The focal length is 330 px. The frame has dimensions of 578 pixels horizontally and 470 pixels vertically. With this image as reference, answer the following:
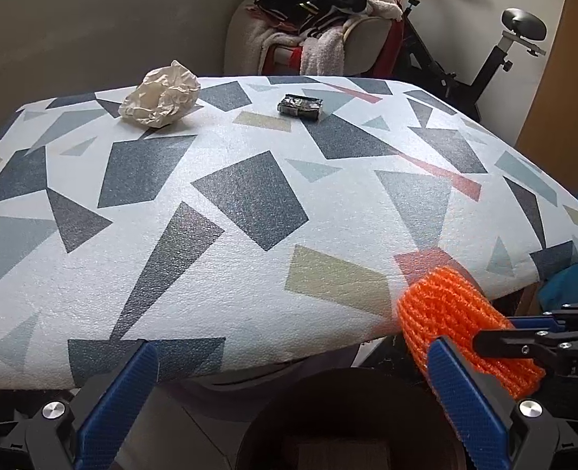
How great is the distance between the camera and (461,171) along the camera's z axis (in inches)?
16.74

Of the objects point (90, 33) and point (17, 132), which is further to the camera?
point (90, 33)

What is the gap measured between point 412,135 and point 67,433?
21.38 inches

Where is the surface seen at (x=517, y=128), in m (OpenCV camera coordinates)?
(1.091, -0.519, 1.265)

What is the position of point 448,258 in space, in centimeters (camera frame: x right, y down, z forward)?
(15.3, 2.2, 29.5)

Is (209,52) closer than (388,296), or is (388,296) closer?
(388,296)

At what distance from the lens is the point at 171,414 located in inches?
23.60

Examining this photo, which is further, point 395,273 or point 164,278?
point 395,273

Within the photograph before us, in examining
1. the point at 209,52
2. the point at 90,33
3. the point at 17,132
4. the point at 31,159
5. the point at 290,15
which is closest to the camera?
the point at 31,159

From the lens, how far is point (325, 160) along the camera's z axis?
403 millimetres

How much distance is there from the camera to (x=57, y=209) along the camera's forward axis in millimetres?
297

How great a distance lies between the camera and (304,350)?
0.230 m

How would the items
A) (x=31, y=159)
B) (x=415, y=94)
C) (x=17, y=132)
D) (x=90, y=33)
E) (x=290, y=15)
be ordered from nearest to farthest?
(x=31, y=159)
(x=17, y=132)
(x=415, y=94)
(x=90, y=33)
(x=290, y=15)

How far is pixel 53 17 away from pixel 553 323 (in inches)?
52.75

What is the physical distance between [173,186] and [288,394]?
260 millimetres

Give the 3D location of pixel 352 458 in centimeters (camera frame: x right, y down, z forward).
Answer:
(9.0, 31.7, 39.1)

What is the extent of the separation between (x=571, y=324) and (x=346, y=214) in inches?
9.14

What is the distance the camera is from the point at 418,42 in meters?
1.286

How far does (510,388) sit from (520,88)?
5.192 ft

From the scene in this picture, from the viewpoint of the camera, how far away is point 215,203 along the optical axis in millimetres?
324

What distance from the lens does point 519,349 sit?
0.153 meters

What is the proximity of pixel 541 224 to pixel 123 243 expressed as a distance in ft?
1.628

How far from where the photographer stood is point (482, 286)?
0.920ft
